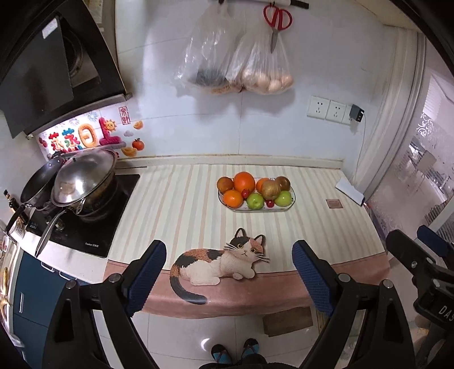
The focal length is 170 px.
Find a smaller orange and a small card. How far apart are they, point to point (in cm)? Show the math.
Smaller orange: pixel (232, 199), depth ≈ 55.3 cm
Small card: pixel (333, 203), depth ≈ 61.7 cm
Gap across the image ≈ 41.7 cm
Depth gap = 61.7 − 55.3 = 6.4 cm
Total distance = √(gap across the image² + depth gap²) = √(41.7² + 6.4²) = 42.2 cm
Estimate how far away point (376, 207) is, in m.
0.646
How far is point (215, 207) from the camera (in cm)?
59.8
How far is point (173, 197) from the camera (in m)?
0.627
